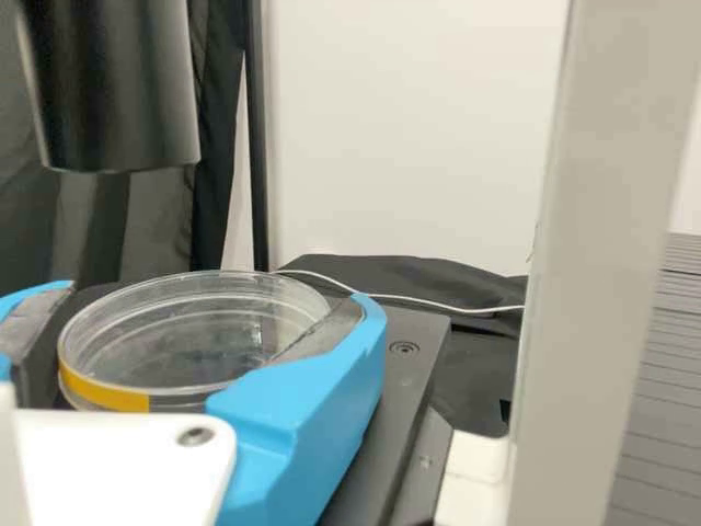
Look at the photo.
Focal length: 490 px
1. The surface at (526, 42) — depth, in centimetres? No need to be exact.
71
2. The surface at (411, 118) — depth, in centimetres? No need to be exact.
83
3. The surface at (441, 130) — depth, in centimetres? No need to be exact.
81
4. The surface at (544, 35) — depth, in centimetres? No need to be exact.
70
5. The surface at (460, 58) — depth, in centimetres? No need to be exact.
76
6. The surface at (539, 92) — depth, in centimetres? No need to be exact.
73
